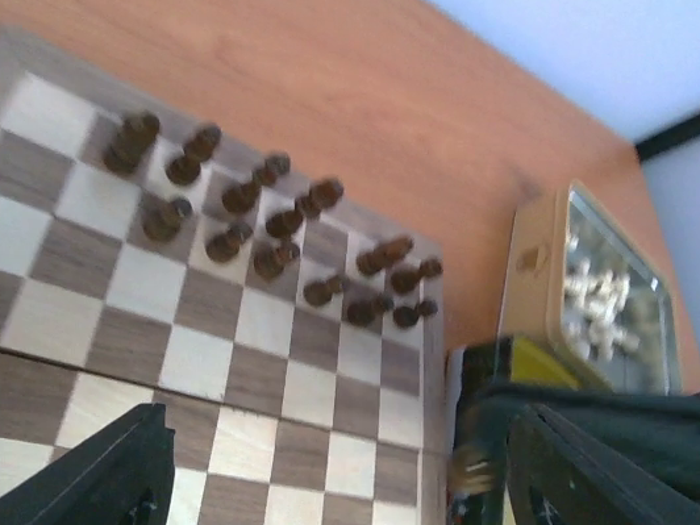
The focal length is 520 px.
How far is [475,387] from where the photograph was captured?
336 mm

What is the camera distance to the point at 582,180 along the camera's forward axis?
2.109 ft

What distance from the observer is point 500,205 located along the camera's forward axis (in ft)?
1.629

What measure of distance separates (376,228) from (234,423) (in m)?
0.158

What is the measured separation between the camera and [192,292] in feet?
0.789

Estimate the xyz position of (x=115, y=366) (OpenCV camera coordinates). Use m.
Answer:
(-0.096, 0.042, 0.207)

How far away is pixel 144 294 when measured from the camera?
0.226 m

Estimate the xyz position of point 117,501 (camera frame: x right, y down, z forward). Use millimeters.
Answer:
(-34, 35, 74)

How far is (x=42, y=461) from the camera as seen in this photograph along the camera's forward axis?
0.181 metres

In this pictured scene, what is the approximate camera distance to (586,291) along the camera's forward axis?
51.6cm

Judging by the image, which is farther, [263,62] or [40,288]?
[263,62]

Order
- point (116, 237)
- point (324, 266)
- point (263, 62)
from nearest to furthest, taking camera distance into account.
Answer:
1. point (116, 237)
2. point (324, 266)
3. point (263, 62)

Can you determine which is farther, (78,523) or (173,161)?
(173,161)

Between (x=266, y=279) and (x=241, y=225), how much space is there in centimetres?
4.0

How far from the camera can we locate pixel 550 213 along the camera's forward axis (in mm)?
468

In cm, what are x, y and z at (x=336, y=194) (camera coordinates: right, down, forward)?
(-0.7, -3.3, 24.7)

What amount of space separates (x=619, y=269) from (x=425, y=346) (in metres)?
0.308

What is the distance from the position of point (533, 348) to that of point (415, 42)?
320 millimetres

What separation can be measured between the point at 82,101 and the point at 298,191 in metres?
0.123

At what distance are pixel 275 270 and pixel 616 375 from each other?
0.396 meters

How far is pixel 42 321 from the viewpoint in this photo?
19.6 cm

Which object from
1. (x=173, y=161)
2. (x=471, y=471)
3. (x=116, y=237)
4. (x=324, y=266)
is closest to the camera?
(x=471, y=471)

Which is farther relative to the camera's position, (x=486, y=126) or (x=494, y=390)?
(x=486, y=126)
